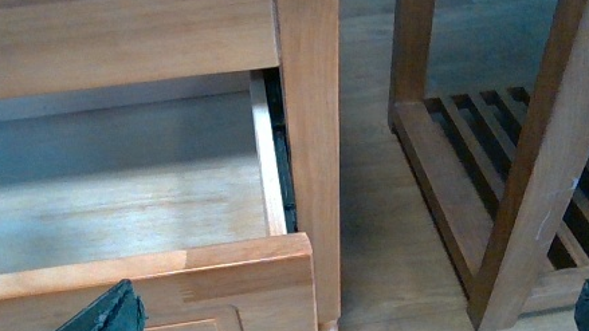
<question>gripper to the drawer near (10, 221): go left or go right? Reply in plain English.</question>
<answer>I'd say left.</answer>
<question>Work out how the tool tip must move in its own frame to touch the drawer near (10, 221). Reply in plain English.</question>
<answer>Move 23.2 cm left, 16.3 cm down and 25.4 cm forward.</answer>
